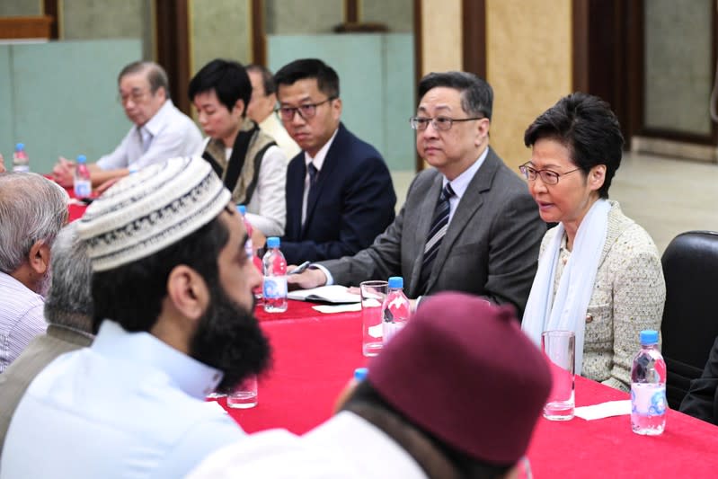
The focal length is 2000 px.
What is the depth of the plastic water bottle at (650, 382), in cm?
412.8
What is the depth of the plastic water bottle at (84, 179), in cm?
1136.3
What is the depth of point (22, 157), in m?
12.522
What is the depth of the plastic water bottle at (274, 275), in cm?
651.4
